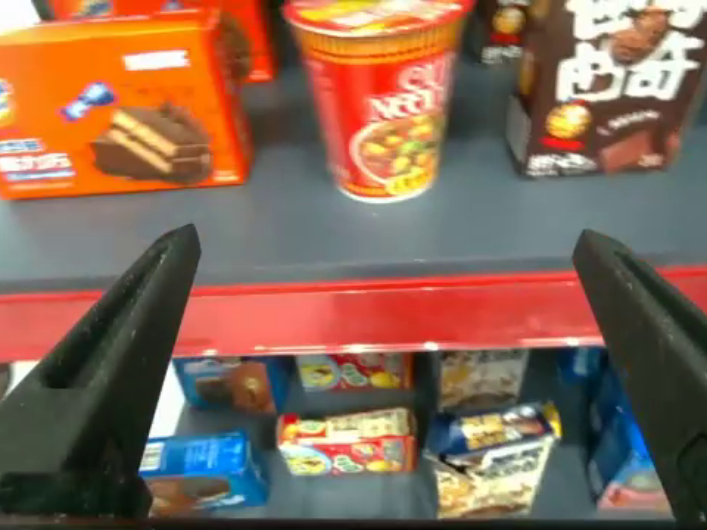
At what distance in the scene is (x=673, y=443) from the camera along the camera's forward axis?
88 mm

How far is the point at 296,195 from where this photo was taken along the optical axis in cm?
30.1

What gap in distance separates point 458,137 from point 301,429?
0.353 meters

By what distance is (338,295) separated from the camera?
25.0cm

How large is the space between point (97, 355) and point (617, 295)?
10.5 centimetres

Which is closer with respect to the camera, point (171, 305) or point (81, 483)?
point (81, 483)

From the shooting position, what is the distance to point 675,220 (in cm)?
26.3

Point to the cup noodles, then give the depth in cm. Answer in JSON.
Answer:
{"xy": [379, 96], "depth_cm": 23.5}

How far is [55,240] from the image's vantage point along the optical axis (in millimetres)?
288

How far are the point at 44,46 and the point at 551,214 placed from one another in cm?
29.0

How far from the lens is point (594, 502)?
0.521 m

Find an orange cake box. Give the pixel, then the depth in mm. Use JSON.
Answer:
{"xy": [84, 102], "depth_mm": 275}

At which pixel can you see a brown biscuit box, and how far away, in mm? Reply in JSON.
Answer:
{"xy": [616, 74], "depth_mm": 251}

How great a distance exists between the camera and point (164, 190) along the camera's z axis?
317mm

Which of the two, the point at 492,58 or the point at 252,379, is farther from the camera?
the point at 252,379

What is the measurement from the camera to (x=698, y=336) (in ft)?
0.293

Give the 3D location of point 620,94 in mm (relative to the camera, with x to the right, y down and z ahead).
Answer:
(142, -91, 259)

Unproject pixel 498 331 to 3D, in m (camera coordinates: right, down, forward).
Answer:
(0.076, 0.035, 0.253)

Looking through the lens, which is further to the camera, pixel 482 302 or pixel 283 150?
pixel 283 150

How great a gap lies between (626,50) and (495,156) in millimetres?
94
